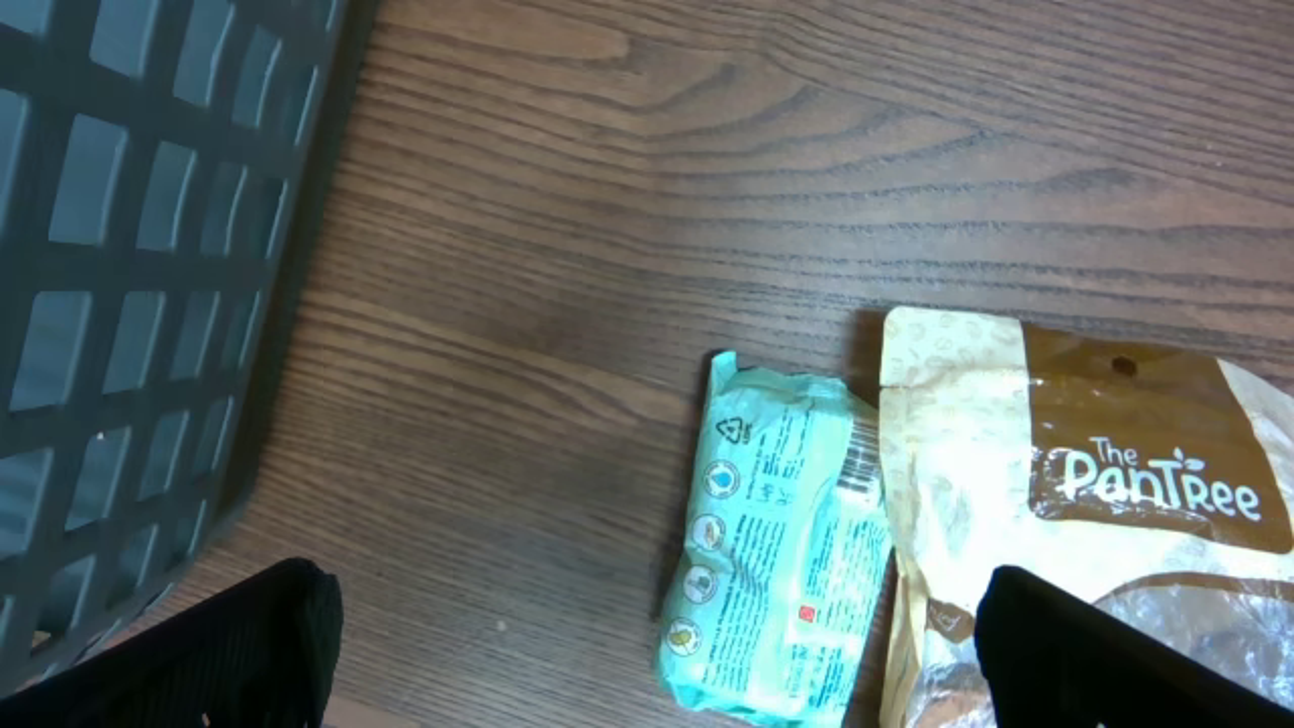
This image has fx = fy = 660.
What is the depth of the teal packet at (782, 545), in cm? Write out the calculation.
Physical span ≈ 7.0 cm
Edge pixels: (688, 527), (884, 565)
Span in the image = √((884 − 688)² + (565 − 527)²) = 200 px
Distance from the camera = focal length × physical span ÷ span in the image = 660 × 7.0 ÷ 200 = 23.1 cm
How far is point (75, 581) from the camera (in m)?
0.173
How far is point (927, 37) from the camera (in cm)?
23.4
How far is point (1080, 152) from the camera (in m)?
0.234
